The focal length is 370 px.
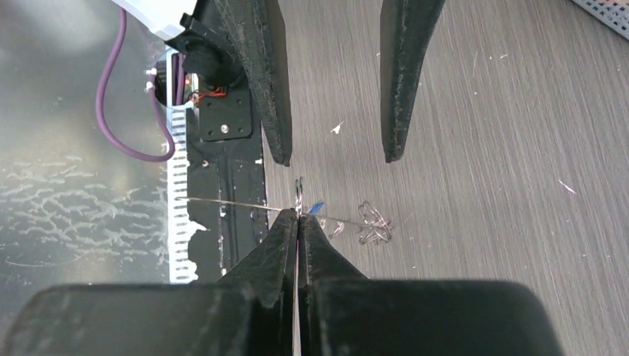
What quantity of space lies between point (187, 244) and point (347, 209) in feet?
0.678

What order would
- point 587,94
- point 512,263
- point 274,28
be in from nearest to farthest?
point 274,28 < point 512,263 < point 587,94

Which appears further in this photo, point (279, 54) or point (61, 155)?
point (61, 155)

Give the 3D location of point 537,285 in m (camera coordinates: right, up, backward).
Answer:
(0.264, -0.127, -0.440)

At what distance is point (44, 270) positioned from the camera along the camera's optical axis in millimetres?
463

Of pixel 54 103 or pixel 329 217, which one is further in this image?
pixel 54 103

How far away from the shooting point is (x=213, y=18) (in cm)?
37.5

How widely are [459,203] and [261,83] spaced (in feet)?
1.319

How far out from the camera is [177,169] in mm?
483

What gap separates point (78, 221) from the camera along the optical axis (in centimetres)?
47.4

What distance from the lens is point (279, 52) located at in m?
0.123

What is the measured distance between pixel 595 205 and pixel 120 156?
608 millimetres

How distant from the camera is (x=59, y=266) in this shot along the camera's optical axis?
0.463 m

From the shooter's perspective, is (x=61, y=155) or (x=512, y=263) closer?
(x=512, y=263)

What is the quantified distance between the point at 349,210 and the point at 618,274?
323 mm

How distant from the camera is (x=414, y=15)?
10.5 cm

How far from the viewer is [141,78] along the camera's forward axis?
20.15 inches

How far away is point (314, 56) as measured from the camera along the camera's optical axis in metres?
0.509

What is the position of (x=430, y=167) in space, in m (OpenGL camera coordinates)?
(0.147, 0.014, -0.472)

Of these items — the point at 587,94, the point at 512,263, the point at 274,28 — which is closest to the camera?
the point at 274,28

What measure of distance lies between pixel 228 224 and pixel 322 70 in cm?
24.1

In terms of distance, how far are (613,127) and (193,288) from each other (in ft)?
1.938

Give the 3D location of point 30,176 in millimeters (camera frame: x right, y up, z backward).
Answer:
(-387, 2, -488)
